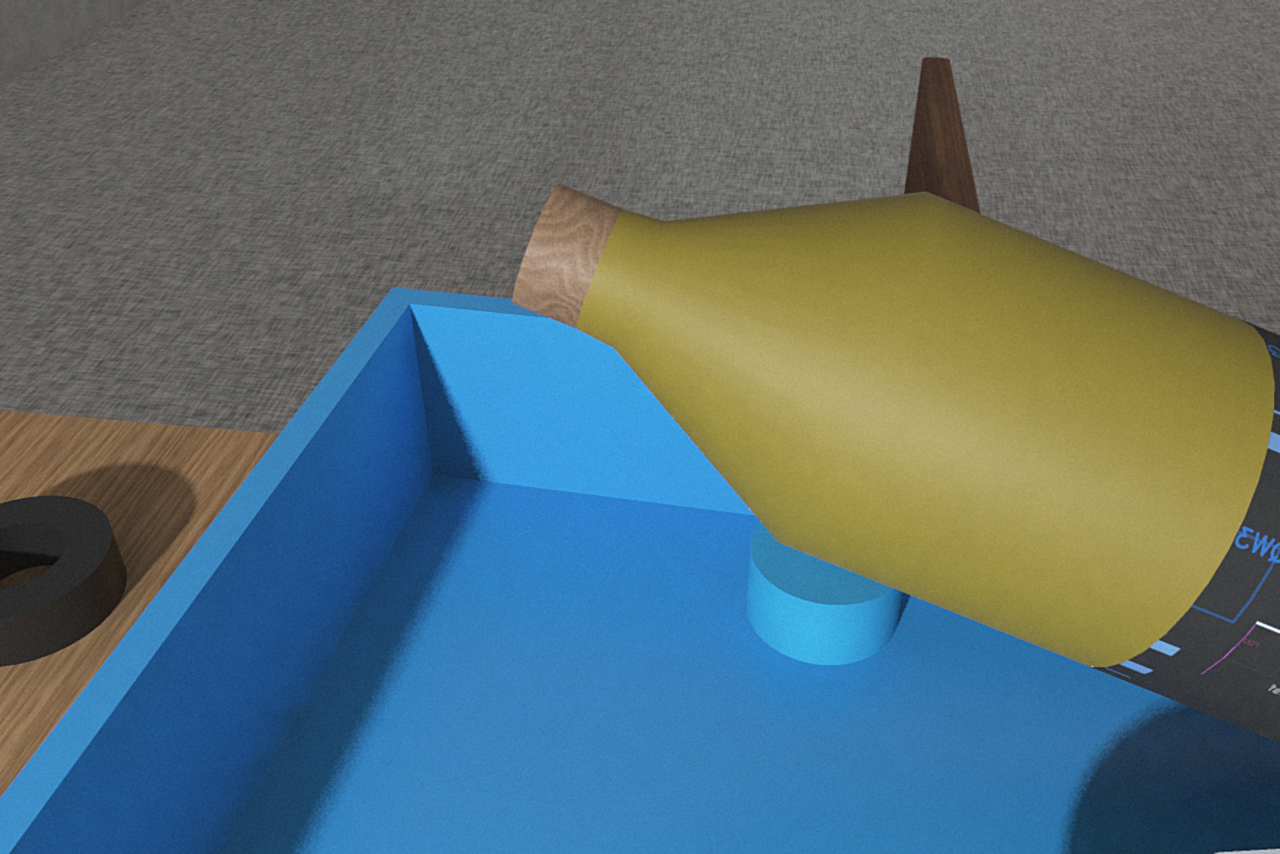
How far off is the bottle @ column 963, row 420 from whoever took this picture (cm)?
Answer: 23.3
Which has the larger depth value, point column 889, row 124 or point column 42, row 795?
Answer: point column 889, row 124
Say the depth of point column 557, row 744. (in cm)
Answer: 33.2
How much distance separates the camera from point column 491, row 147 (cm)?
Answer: 306.6
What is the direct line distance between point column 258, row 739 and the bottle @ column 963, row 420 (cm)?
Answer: 20.7
